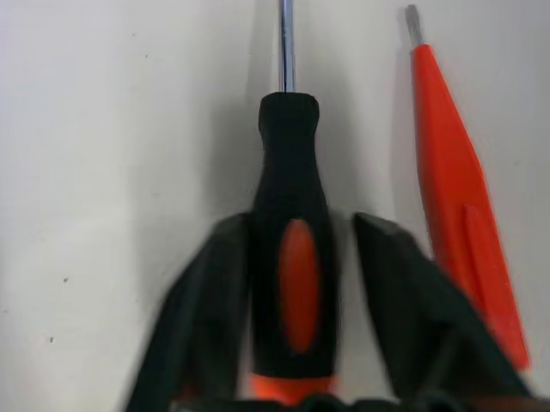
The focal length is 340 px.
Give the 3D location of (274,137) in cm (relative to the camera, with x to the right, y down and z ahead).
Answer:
(0.0, -2.1, 10.1)

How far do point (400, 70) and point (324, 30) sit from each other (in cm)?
2.8

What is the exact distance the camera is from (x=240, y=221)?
0.311ft

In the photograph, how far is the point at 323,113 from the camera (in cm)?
10.7

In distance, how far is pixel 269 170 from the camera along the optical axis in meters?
0.100

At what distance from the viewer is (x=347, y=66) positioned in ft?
0.363

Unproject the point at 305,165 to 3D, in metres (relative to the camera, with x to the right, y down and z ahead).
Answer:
(0.009, -0.012, 0.098)

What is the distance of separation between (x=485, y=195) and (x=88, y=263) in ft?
0.378

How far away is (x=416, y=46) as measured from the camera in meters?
0.112

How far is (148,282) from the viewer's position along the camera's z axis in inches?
3.69

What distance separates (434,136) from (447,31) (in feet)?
0.131

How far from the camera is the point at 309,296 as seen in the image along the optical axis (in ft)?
0.278

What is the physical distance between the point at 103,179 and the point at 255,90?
0.053 meters

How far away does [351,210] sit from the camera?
100 mm

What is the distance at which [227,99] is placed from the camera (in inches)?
4.12

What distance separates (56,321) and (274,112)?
0.085 meters

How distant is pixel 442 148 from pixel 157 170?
0.279 feet

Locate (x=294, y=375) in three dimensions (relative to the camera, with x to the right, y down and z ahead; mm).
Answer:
(5, 41, 82)
